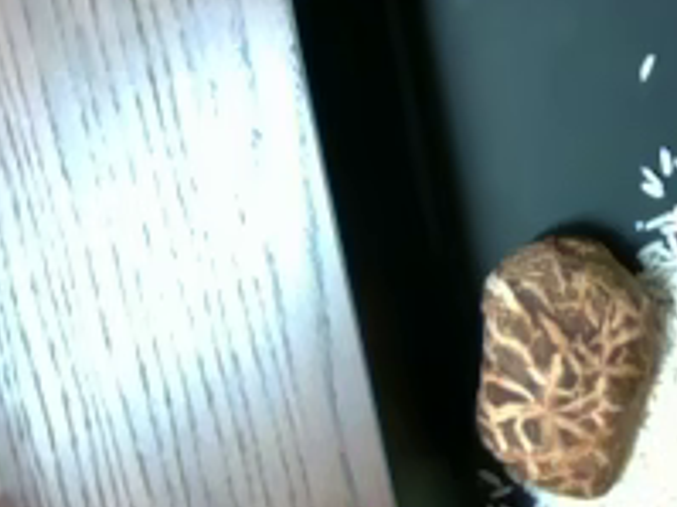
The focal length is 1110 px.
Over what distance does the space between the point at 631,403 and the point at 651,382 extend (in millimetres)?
13

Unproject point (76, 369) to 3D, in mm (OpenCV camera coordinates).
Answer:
(-69, 32, 324)

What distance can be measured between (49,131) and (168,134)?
1.31 inches

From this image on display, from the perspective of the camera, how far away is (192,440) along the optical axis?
318mm

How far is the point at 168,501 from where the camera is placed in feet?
1.07

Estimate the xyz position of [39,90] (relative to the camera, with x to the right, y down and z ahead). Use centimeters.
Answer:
(-7.5, -4.2, 30.7)

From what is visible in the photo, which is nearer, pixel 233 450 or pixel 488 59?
pixel 488 59

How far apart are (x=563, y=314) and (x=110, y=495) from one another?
0.15 metres

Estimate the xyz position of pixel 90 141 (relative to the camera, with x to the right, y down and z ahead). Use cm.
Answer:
(-6.2, -2.9, 30.5)

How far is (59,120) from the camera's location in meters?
0.31

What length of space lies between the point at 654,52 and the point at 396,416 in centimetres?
10.4

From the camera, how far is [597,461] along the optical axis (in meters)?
0.25

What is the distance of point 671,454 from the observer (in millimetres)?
263

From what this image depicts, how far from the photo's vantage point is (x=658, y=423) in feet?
0.86

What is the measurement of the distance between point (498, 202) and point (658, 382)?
5.9cm

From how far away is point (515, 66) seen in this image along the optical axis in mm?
258

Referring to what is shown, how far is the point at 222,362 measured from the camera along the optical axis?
309 millimetres

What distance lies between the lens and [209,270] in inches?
11.93

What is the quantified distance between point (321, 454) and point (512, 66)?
118 millimetres
